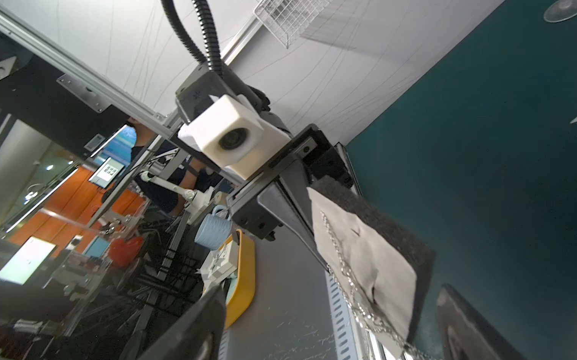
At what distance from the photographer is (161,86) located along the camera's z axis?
0.666 m

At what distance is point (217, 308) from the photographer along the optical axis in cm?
10.2

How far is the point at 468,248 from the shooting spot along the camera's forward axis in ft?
1.159

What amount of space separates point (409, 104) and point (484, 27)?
0.254 metres

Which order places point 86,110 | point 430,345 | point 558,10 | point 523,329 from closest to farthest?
1. point 523,329
2. point 430,345
3. point 558,10
4. point 86,110

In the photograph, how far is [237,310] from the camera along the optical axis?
2.207ft

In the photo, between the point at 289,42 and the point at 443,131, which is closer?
the point at 443,131

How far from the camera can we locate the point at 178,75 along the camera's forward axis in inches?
25.52

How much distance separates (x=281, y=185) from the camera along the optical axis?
0.205 metres

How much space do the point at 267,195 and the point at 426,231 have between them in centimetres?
33.9

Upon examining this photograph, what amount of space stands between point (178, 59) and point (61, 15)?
0.225m

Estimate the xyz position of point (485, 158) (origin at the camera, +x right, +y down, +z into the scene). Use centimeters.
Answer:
(34.0, -3.4, 39.6)

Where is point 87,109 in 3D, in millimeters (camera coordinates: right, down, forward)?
(-490, -169, 703)

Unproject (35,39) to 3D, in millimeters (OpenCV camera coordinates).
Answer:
(-519, -277, 595)

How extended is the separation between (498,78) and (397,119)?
0.755ft

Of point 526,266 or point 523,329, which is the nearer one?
point 523,329

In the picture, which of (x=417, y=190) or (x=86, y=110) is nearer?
(x=417, y=190)

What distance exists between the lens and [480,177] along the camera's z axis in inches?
15.24

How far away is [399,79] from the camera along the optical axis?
65.6 centimetres

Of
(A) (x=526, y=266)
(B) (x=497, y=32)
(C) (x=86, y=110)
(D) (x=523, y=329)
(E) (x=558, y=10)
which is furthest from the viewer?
(C) (x=86, y=110)

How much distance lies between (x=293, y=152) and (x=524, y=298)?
324 millimetres

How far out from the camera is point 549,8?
43.3 centimetres
